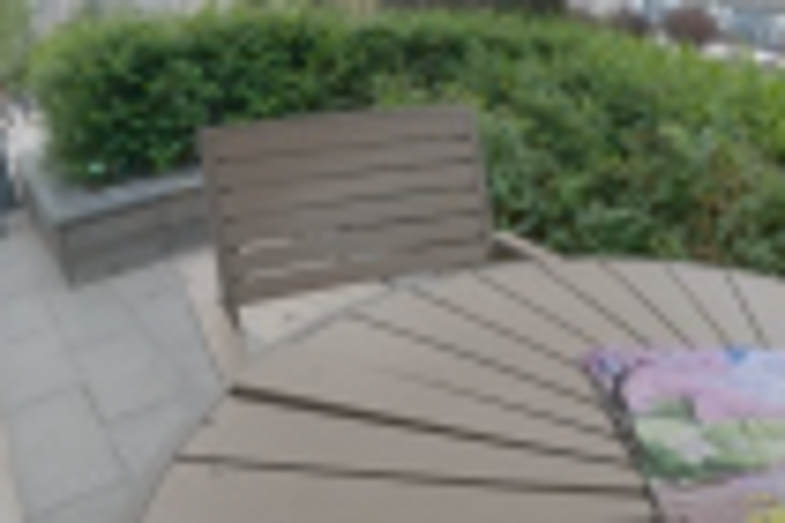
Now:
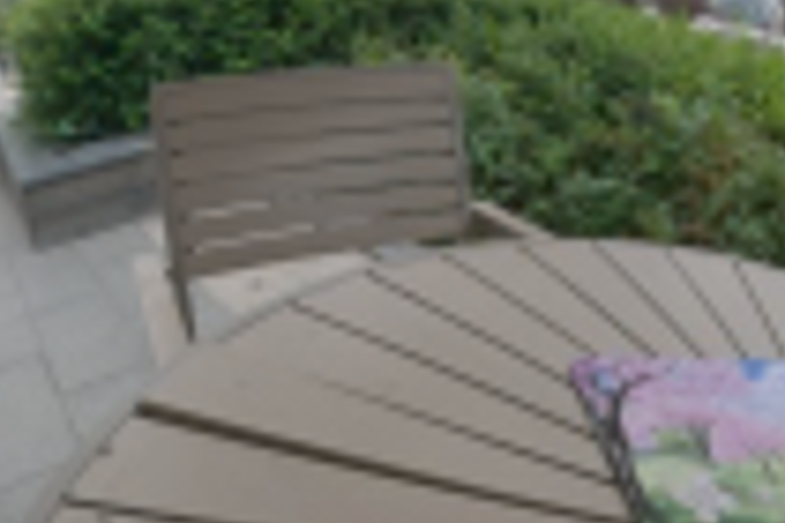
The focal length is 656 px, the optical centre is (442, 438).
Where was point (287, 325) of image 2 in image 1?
[346, 329]
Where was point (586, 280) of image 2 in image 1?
[595, 291]
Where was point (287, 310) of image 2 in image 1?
[345, 318]
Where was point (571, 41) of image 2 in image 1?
[584, 75]
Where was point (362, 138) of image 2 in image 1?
[393, 175]
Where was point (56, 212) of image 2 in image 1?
[90, 250]
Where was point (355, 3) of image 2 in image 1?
[372, 43]
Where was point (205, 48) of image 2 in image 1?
[229, 92]
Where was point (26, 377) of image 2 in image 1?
[68, 406]
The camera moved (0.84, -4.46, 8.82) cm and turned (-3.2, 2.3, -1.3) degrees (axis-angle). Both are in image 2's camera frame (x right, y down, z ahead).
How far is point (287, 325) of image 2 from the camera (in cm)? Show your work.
Same point in image 1: (346, 329)
Lens distortion: small
Without the rotation = (346, 329) rotated by (3.2, -2.3, 1.3) degrees = (321, 288)
Shift in y = 288 - 325 = -37 px
Pixels from centre = 288 - 438 = -150 px
Depth = (focal length * move down - pixels from centre * move ahead) / shift = (656 * (-4.46) - (-150) * 8.82) / (-37) = (-2925.76 - (-1323)) / (-37) = -1602.76 / (-37) = 43.3 cm
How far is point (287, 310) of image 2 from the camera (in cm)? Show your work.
Same point in image 1: (345, 318)
Lens distortion: small
Without the rotation = (345, 318) rotated by (3.2, -2.3, 1.3) degrees = (320, 276)
Shift in y = 276 - 310 = -34 px
Pixels from centre = 276 - 438 = -162 px
Depth = (focal length * move down - pixels from centre * move ahead) / shift = (656 * (-4.46) - (-162) * 8.82) / (-34) = (-2925.76 - (-1428.84)) / (-34) = -1496.92 / (-34) = 44.0 cm
